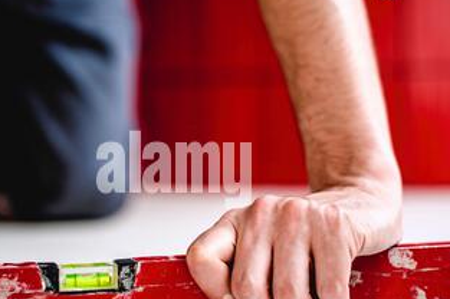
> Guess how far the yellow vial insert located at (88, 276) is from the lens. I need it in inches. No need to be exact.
Roughly 31 in.
